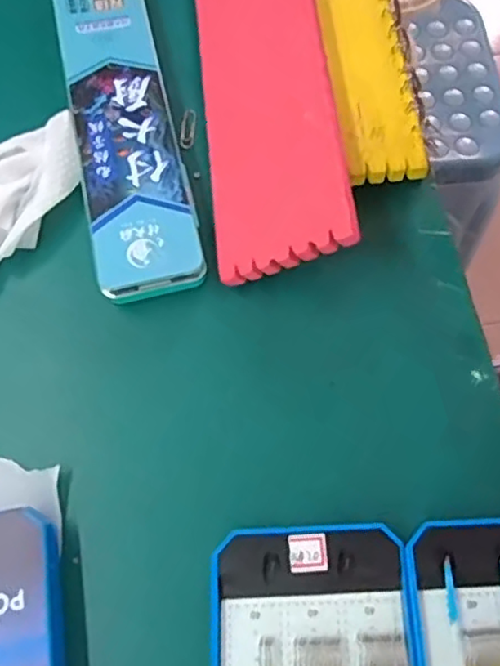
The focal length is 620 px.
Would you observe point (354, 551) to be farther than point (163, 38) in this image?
No

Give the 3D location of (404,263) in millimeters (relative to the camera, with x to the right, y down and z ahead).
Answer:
(88, -41, 348)

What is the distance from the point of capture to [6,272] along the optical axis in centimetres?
35.1

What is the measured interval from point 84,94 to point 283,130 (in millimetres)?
124

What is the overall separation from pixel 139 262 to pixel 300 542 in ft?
0.516

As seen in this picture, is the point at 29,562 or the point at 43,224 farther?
the point at 43,224

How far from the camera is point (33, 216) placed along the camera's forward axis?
34.2cm

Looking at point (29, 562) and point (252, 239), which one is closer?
point (29, 562)

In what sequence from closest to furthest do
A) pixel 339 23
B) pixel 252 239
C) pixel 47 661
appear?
pixel 47 661
pixel 252 239
pixel 339 23

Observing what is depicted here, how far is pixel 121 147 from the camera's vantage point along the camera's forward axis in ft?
1.146

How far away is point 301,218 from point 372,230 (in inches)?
2.47

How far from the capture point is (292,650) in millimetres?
290

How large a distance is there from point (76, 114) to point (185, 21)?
0.102m

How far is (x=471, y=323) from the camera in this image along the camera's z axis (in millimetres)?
335

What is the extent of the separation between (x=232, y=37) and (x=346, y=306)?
0.601 feet

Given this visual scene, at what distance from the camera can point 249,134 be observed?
1.144 feet

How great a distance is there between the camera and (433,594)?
0.962 feet

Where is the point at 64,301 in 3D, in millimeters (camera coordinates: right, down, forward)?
(-101, -19, 347)

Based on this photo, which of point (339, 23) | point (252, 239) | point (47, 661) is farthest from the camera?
point (339, 23)

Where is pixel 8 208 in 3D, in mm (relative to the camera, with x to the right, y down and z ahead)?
(-133, -70, 348)

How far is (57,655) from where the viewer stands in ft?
0.909

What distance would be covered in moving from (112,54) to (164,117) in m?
0.058

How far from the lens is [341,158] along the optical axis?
11.92 inches
